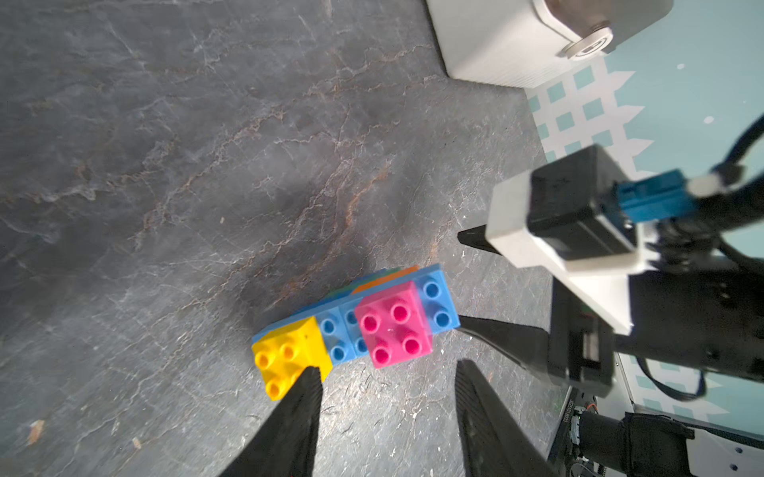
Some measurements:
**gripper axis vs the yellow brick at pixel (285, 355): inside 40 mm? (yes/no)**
No

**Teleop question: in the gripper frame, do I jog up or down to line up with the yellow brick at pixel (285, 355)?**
Down.

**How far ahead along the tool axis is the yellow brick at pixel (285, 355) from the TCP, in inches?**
1.4 in.

